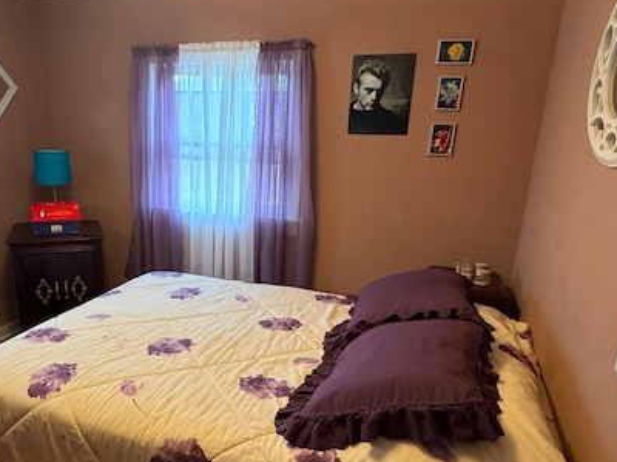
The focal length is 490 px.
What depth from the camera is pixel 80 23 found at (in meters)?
3.32

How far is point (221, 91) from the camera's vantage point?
311cm

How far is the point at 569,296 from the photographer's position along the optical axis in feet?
5.87

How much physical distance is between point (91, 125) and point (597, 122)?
3017 millimetres

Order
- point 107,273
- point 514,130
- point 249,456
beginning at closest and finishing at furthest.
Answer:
1. point 249,456
2. point 514,130
3. point 107,273

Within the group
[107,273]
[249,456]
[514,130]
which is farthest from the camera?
[107,273]

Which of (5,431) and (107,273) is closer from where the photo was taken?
(5,431)

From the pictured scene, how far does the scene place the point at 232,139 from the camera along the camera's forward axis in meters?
3.15

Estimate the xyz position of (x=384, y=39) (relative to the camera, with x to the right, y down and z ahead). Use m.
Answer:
(0.40, -1.06, 2.94)

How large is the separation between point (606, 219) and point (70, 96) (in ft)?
10.9

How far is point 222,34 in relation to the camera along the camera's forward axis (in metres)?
3.11

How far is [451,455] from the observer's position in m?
1.28

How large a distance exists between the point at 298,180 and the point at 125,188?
51.5 inches

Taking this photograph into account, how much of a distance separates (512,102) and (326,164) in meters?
1.03

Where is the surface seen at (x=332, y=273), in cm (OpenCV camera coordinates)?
(14, 28, 325)

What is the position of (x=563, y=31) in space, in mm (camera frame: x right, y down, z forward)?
(1180, -930, 2624)

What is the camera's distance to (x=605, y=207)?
5.23ft

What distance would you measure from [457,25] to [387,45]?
36cm

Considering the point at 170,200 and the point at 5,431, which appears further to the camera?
the point at 170,200

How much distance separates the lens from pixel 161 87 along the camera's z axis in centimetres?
319

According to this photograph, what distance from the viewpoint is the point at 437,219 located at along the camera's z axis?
9.98 ft

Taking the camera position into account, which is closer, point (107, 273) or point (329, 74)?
point (329, 74)

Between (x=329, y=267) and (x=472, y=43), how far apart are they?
1.47 meters
